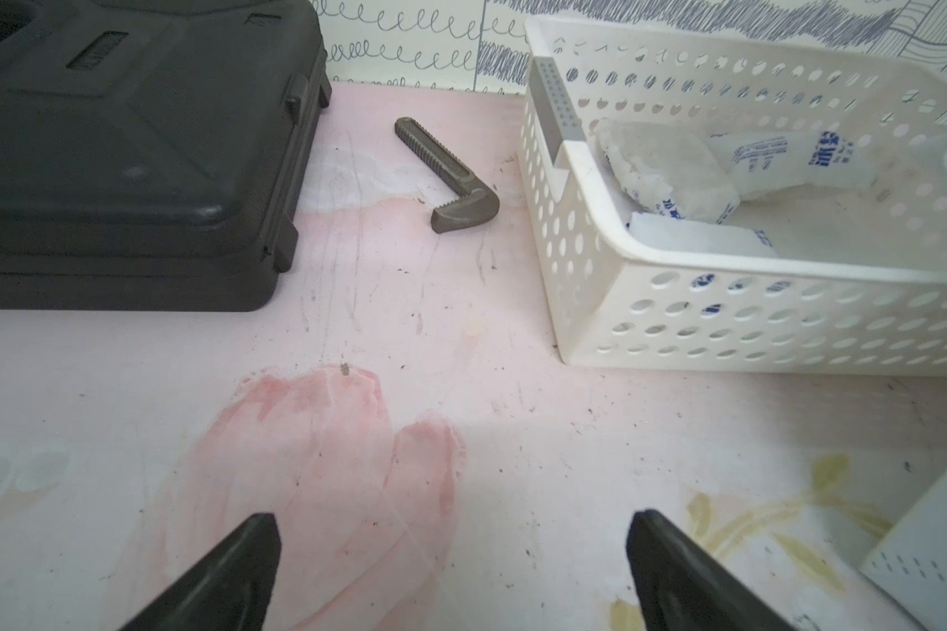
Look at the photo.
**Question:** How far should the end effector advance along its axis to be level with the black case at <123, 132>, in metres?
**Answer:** About 0.111 m.

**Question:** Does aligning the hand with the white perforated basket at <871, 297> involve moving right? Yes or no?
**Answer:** Yes.

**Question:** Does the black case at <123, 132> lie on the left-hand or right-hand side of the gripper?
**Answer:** Left.

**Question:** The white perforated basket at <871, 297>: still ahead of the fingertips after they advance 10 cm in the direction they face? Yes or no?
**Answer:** No.

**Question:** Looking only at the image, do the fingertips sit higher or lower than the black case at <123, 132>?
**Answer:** Lower.

